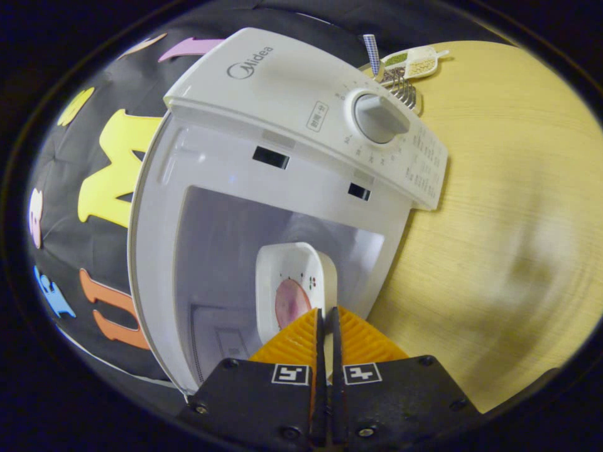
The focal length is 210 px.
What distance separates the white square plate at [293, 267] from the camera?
0.176 meters
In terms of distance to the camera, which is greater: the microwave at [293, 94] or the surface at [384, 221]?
the surface at [384, 221]
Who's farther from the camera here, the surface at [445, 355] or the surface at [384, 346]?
the surface at [445, 355]
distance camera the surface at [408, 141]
0.125 meters
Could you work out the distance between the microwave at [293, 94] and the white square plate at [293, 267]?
0.150 meters
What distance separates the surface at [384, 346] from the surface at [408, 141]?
0.155 meters
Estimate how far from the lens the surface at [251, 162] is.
0.120 meters
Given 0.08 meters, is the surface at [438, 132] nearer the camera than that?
no
